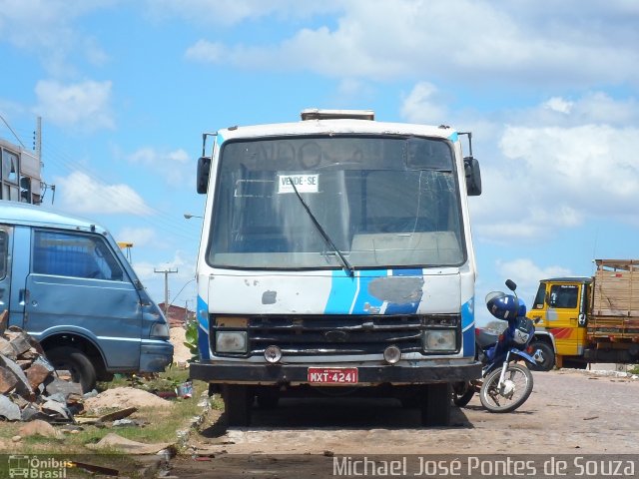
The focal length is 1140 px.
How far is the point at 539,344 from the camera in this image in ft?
97.9

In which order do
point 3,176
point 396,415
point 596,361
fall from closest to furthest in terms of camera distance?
point 396,415 < point 3,176 < point 596,361

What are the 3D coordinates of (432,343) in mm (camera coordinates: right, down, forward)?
(1008, 928, 10133)

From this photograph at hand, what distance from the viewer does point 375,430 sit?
10.4 metres

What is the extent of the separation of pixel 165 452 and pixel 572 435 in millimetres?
3926

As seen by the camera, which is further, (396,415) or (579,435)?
(396,415)

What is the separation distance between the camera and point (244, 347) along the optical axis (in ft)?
33.3

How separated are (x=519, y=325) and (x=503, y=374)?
1.98ft

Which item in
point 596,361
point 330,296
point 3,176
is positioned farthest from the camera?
point 596,361

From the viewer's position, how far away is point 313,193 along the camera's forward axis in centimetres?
1072

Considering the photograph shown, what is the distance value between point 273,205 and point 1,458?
12.6 ft

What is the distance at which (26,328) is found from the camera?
13383 millimetres

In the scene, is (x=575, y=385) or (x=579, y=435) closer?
(x=579, y=435)

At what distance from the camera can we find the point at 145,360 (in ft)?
46.2

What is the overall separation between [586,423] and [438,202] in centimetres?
319

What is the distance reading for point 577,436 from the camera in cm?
1037

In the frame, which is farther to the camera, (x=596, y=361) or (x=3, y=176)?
(x=596, y=361)

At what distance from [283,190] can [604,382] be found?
14891mm

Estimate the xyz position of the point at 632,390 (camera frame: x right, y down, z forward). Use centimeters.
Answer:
(555, 268, 2019)

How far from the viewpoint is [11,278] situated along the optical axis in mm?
13391

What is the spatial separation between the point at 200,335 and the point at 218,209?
1.23 metres

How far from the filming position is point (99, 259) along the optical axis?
14.0 m

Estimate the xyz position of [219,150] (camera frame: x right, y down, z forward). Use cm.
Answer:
(-96, -86, 1095)
